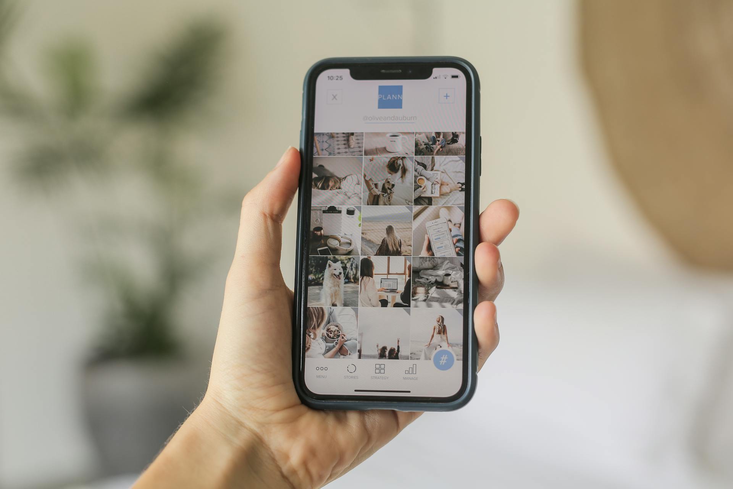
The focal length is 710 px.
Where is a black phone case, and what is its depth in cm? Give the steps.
Position in the image: (468, 259)
Endpoints: (377, 408), (398, 56)
Size in pixels = √((398 − 377)² + (408 − 56)²) = 353 px
True size ≈ 14.6 cm
Distance = focal length × true size ÷ size in pixels = 710 × 14.6 ÷ 353 = 29.4 cm
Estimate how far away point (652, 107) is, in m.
0.435
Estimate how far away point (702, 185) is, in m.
0.427
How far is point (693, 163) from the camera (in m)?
0.427
